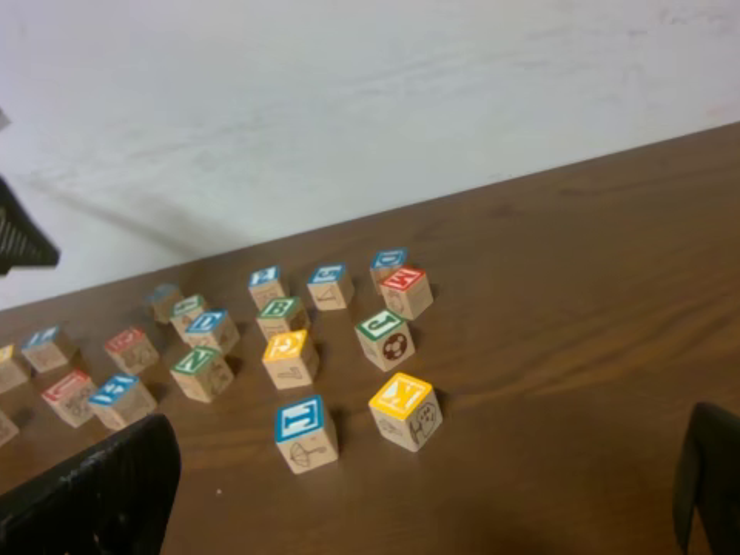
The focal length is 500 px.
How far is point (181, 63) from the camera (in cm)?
52.8
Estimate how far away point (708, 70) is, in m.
0.583
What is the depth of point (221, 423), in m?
0.365
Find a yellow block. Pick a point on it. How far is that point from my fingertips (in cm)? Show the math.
Where the fingertips would meet: at (419, 459), depth: about 9.5 cm
Yellow block: at (406, 390), depth: about 30.3 cm
Ahead = object depth - fingertip depth = 30.3 - 9.5 = 20.8 cm
Right of the fingertips: about -0.9 cm
Down from the fingertips: about 3.5 cm
Total distance = sqrt(ahead^2 + right^2 + down^2) = sqrt(20.8^2 + (-0.9)^2 + 3.5^2) = 21.1 cm
